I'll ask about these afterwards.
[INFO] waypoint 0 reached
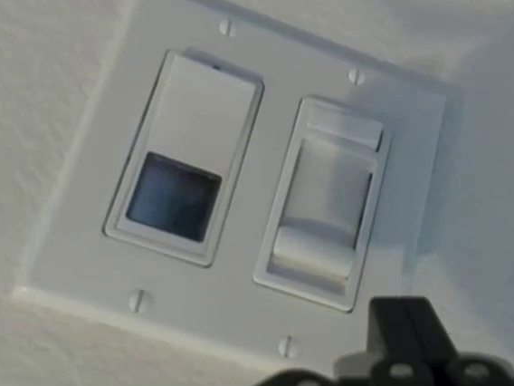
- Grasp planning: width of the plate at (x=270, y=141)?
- about 11.4 centimetres
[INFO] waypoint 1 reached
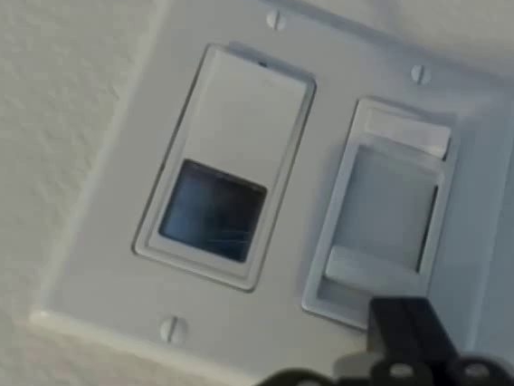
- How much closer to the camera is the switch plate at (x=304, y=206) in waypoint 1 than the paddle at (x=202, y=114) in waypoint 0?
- 2.8 centimetres
